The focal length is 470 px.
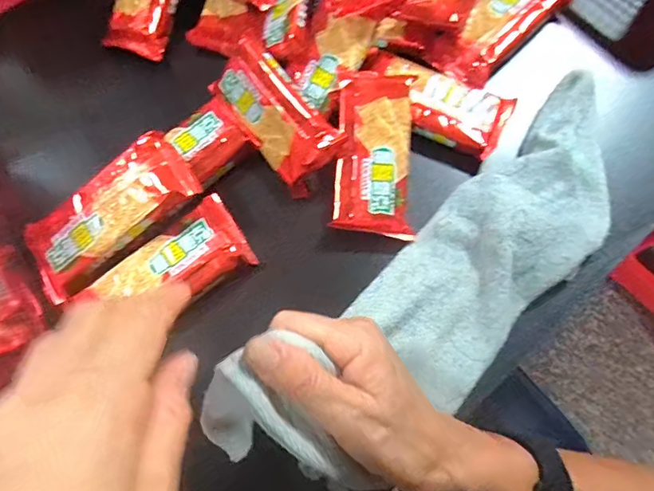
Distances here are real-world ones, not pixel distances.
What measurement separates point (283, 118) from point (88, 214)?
0.148 meters

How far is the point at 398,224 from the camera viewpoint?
327mm

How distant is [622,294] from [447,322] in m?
0.932

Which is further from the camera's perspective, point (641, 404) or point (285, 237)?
point (641, 404)

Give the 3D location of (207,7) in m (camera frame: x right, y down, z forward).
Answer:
(-0.100, -0.200, 0.394)

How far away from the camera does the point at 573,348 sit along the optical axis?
3.378 feet

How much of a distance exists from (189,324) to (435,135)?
0.223m

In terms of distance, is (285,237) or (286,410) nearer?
(286,410)

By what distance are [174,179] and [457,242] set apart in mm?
195

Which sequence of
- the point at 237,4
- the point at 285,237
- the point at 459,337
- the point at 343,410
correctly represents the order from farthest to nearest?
1. the point at 237,4
2. the point at 285,237
3. the point at 459,337
4. the point at 343,410

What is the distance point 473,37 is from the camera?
37.8 centimetres

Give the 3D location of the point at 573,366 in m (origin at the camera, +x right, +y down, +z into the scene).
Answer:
(0.533, 0.261, 1.015)

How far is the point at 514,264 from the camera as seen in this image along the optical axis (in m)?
0.308

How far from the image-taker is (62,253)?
0.318m

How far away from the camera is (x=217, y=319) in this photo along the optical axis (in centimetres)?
32.1

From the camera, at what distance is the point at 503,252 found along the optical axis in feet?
1.001

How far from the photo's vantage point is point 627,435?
95.4 centimetres

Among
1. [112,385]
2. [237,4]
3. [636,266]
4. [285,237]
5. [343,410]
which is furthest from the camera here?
[636,266]

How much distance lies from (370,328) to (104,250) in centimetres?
18.8

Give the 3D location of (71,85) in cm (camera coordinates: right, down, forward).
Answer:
(-23.1, -14.5, 42.5)

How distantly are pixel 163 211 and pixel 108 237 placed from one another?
0.133ft

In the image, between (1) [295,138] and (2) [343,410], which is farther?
(1) [295,138]

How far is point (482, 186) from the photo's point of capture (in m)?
0.322
